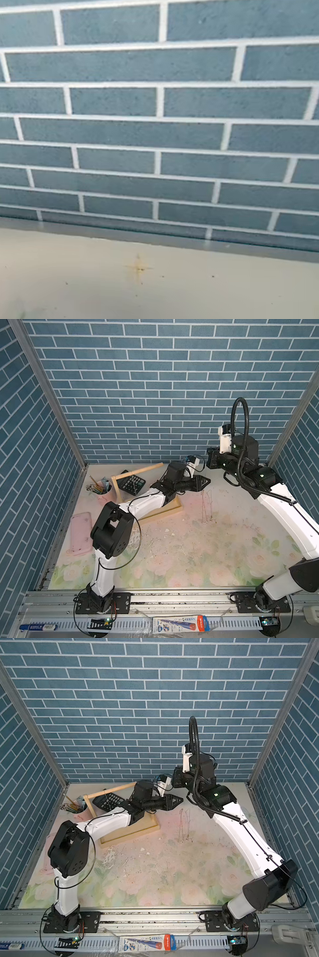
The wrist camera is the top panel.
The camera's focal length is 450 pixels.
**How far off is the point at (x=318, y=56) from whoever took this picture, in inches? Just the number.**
17.9

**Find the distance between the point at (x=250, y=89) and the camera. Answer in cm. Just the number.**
47.5

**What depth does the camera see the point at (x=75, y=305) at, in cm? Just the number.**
53.8

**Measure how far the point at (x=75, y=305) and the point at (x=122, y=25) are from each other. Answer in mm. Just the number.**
304

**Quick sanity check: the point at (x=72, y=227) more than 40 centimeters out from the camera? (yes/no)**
yes

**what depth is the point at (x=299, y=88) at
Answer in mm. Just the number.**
476

